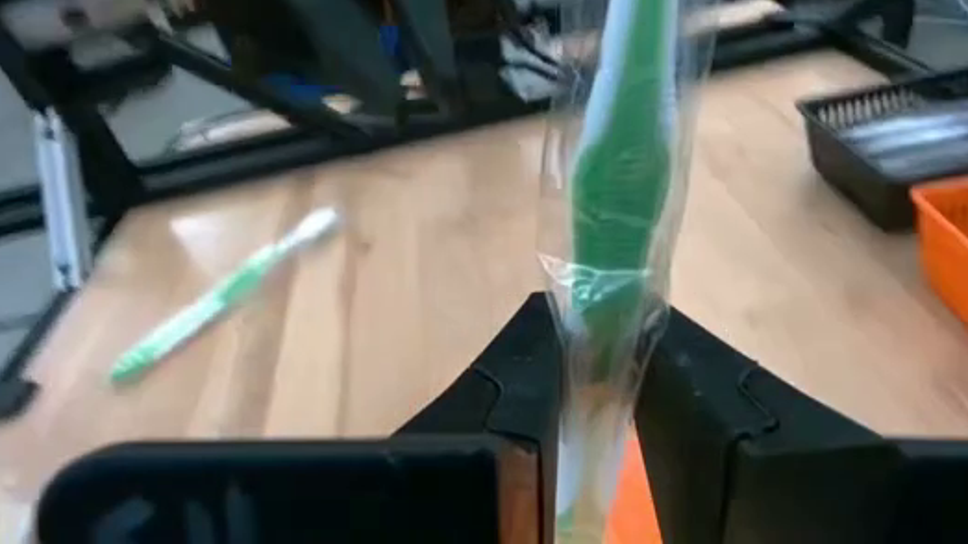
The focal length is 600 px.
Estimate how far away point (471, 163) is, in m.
0.54
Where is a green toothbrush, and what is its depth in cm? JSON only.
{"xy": [237, 285], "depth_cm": 44.1}
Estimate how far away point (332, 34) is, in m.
0.13
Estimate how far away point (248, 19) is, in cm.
16.0
